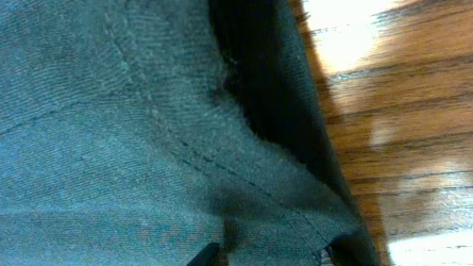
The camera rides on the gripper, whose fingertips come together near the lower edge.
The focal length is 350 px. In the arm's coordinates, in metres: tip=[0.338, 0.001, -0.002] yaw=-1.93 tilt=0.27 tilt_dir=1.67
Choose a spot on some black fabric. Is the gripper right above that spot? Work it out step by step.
Black fabric: pixel (134, 149)
Where the gripper would land: (276, 252)
Gap right in the picture ~ -0.038 m
Gap up in the picture ~ 0.030 m
Picture right, in the arm's axes = (cos(yaw), sin(yaw)) = (cos(-1.93), sin(-1.93)) = (-0.352, -0.936)
Picture up, in the arm's axes = (-sin(yaw), cos(yaw)) = (0.936, -0.352)
Move = gap right * picture right + gap up * picture up = -0.038 * (-0.352, -0.936) + 0.030 * (0.936, -0.352) = (0.041, 0.025) m
Goal = tip + move = (0.338, 0.001) + (0.041, 0.025) = (0.379, 0.026) m
Length of the move = sqrt(0.041**2 + 0.025**2) = 0.048 m
Lined up (within 0.02 m)? 0.048 >= 0.02, so no
